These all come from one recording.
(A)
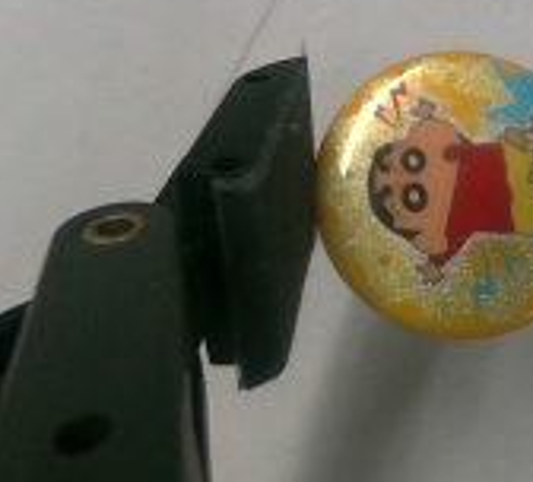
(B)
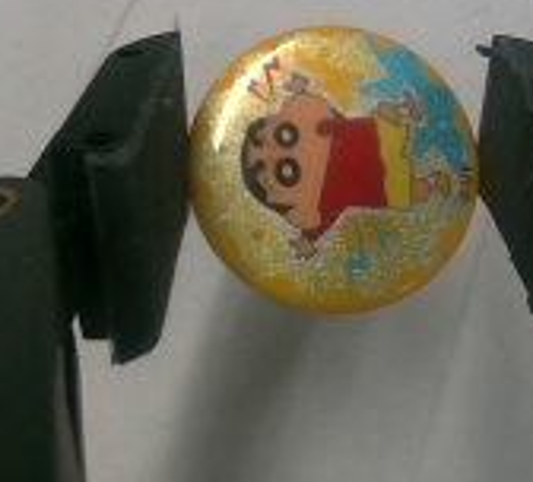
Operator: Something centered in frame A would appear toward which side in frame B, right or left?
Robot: left
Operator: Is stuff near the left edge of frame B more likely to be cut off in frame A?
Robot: no
